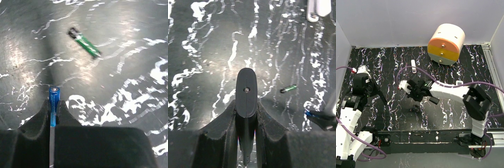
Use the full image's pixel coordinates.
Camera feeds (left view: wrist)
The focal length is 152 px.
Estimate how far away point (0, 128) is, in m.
0.21
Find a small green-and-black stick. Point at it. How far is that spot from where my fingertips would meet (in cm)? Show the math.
Where the fingertips would meet: at (55, 103), depth ≈ 14.9 cm
Small green-and-black stick: at (85, 42), depth ≈ 17.4 cm
Forward = object depth - fingertip depth = 17.4 - 14.9 = 2.5 cm
Right of the fingertips ≈ 3.3 cm
Down from the fingertips ≈ -6.6 cm
Distance = √(forward² + right² + down²) = √(2.5² + 3.3² + (-6.6)²) = 7.8 cm
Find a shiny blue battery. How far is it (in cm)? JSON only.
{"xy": [54, 98], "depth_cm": 13.7}
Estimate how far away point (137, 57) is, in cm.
18.6
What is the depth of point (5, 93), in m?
0.19
